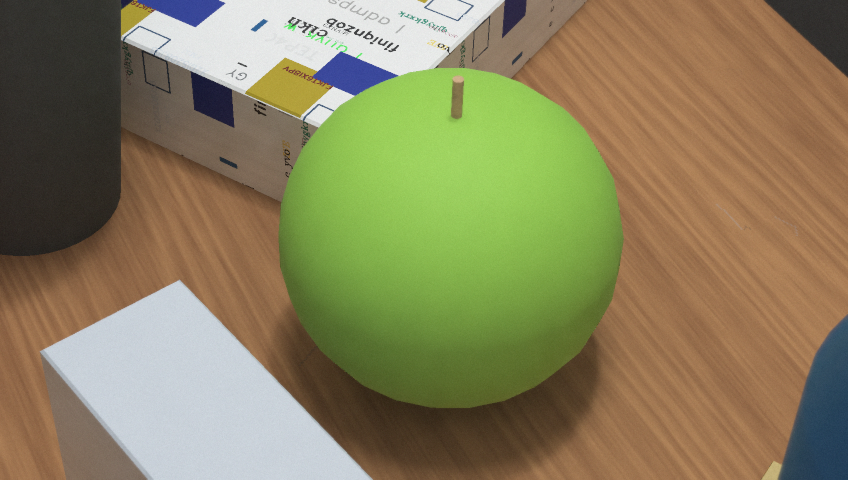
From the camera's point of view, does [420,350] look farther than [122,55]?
No

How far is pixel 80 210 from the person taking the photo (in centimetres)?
42.7

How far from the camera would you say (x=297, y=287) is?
370 millimetres

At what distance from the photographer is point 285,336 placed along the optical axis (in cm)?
41.3

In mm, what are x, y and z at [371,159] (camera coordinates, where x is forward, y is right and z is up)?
(356, -11, 18)

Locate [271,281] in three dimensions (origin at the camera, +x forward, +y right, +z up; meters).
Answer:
(0.427, -0.040, -0.011)

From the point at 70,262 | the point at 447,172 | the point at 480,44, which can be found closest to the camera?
the point at 447,172

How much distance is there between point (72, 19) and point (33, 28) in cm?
1.0

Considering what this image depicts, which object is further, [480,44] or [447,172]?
[480,44]

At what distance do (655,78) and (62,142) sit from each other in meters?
0.184

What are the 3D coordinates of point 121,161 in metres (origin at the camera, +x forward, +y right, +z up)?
(0.459, -0.086, 0.022)

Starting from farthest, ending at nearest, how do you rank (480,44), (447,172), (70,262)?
1. (480,44)
2. (70,262)
3. (447,172)

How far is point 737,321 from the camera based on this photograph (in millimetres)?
421

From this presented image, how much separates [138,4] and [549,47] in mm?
128

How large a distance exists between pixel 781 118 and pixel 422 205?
0.565ft

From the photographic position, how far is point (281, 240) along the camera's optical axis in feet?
1.233

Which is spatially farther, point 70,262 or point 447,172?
point 70,262

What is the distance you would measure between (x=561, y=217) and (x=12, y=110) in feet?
0.448

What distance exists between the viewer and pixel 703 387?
0.404m

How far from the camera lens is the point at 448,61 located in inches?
17.53

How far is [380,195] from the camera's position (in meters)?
0.351

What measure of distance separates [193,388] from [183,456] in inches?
0.70

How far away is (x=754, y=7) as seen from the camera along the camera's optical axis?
0.520 metres
